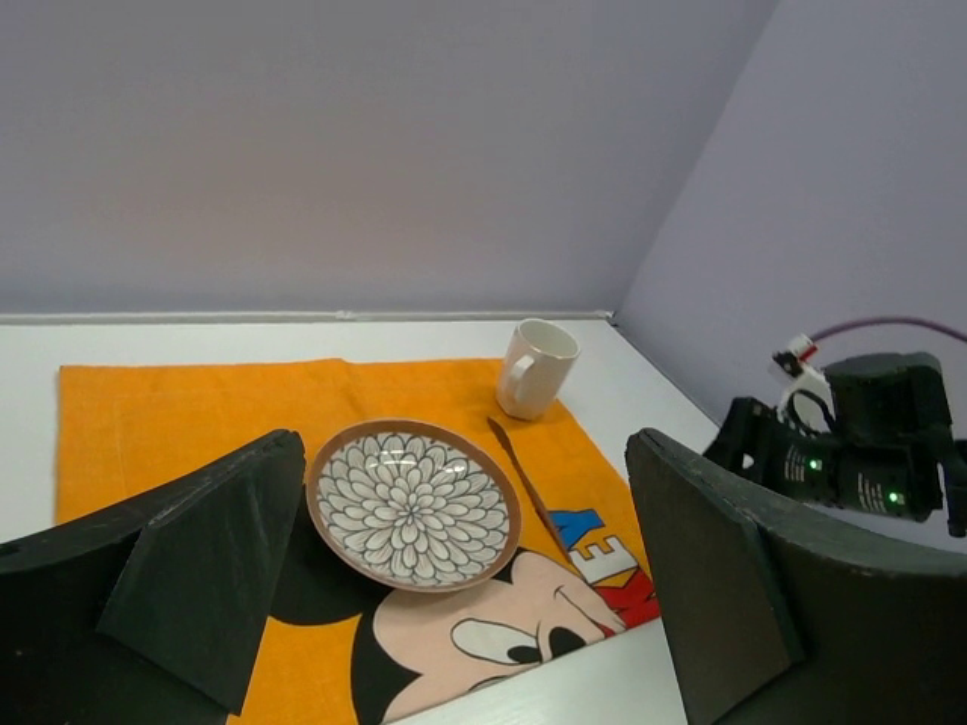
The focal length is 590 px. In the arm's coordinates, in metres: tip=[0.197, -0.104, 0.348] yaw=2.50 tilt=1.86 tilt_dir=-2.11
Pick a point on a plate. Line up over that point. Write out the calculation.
Plate: pixel (413, 503)
Where the gripper would land: below the image
Offset right in the image ≈ 0.037 m
Offset up in the image ≈ 0.295 m
Image right, in the arm's axes = (cos(yaw), sin(yaw)) = (cos(2.50), sin(2.50)) = (-0.801, 0.598)
Image up, in the arm's axes = (-sin(yaw), cos(yaw)) = (-0.598, -0.801)
Move = offset right × image right + offset up × image up = 0.037 × (-0.801, 0.598) + 0.295 × (-0.598, -0.801) = (-0.206, -0.214) m
New position = tip + move = (0.197, -0.104) + (-0.206, -0.214) = (-0.009, -0.318) m
Distance to move = √((-0.206)² + (-0.214)²) = 0.297 m
Lined up already (within 0.02 m)? 0.297 ≥ 0.02, so no
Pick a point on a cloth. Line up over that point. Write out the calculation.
Cloth: pixel (454, 604)
Where the gripper would land: below the image
Offset right in the image ≈ 0.086 m
Offset up in the image ≈ 0.198 m
Image right, in the arm's axes = (cos(yaw), sin(yaw)) = (cos(2.50), sin(2.50)) = (-0.801, 0.598)
Image up, in the arm's axes = (-sin(yaw), cos(yaw)) = (-0.598, -0.801)
Move = offset right × image right + offset up × image up = 0.086 × (-0.801, 0.598) + 0.198 × (-0.598, -0.801) = (-0.187, -0.107) m
New position = tip + move = (0.197, -0.104) + (-0.187, -0.107) = (0.010, -0.211) m
Distance to move = √((-0.187)² + (-0.107)²) = 0.215 m
Lined up already (within 0.02 m)? 0.215 ≥ 0.02, so no
